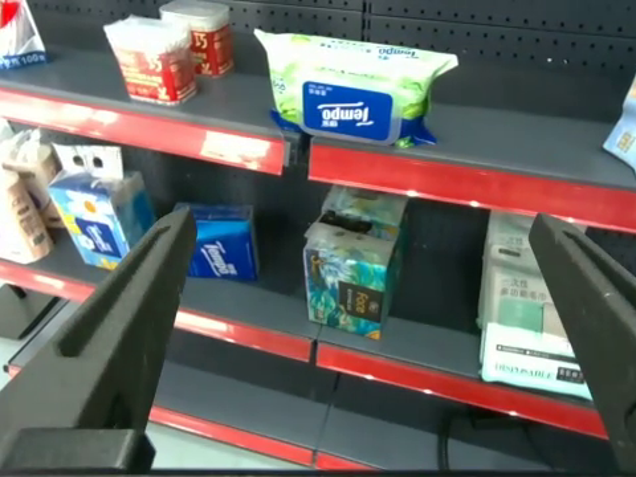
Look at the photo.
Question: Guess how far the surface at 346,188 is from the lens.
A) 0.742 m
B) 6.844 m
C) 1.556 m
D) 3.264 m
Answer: A)

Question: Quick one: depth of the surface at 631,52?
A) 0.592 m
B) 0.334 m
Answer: A)

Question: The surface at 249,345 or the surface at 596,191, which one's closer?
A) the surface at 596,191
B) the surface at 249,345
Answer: A)

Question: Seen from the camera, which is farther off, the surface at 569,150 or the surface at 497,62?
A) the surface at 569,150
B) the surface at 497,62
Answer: B)

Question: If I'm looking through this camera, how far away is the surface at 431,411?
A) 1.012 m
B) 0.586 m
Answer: A)

